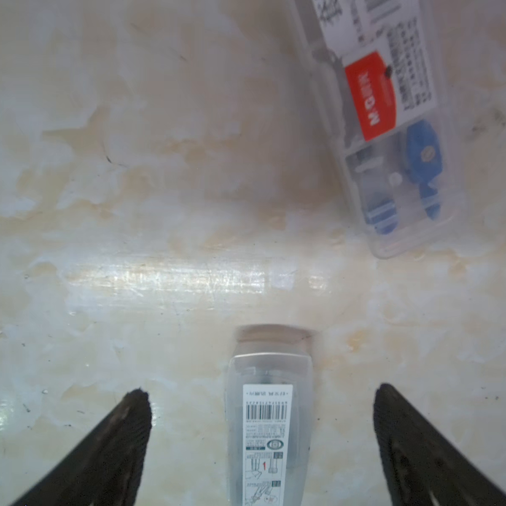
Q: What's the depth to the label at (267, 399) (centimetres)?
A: 14.4 cm.
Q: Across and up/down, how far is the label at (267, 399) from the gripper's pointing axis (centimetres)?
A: Right by 0.2 cm and down by 4.1 cm.
